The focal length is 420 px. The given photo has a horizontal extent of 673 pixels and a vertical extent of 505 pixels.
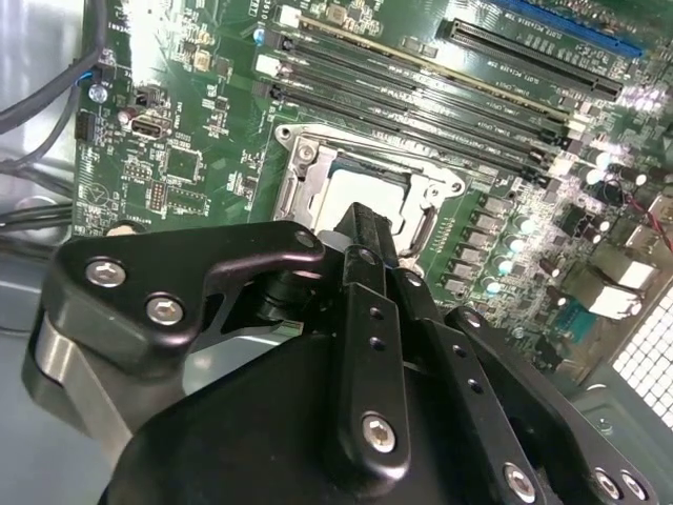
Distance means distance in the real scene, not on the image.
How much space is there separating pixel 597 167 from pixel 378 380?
20.8 cm

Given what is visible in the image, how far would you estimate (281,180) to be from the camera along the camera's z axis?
0.713 feet

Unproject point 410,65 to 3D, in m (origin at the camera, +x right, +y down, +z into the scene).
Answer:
(0.036, -0.087, 0.196)

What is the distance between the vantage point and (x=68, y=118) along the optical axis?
21.2 cm

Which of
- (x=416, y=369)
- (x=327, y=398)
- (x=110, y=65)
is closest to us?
(x=327, y=398)

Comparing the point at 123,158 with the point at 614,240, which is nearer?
the point at 123,158

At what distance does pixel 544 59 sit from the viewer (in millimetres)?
191

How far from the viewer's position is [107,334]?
0.215 ft

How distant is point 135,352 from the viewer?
66 mm

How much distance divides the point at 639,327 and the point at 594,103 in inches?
4.90

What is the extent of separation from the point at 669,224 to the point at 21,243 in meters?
0.368

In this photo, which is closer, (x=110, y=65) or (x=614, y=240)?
(x=110, y=65)

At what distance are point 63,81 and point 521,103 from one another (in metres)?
0.204

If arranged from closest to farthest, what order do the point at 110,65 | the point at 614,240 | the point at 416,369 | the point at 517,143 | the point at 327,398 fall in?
the point at 327,398, the point at 416,369, the point at 110,65, the point at 517,143, the point at 614,240

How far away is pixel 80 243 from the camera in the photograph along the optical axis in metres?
0.074

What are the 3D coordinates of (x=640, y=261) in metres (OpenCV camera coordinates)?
(0.165, 0.006, 0.222)

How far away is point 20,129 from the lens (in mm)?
214

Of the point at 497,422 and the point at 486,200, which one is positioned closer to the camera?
the point at 497,422

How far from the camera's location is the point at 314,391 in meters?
0.074

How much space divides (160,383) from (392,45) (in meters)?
0.179

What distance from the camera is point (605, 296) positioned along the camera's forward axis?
22.8 cm

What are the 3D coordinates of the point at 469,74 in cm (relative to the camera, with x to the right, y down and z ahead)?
(6.5, -8.5, 19.9)

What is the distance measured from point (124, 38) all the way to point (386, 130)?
0.128m
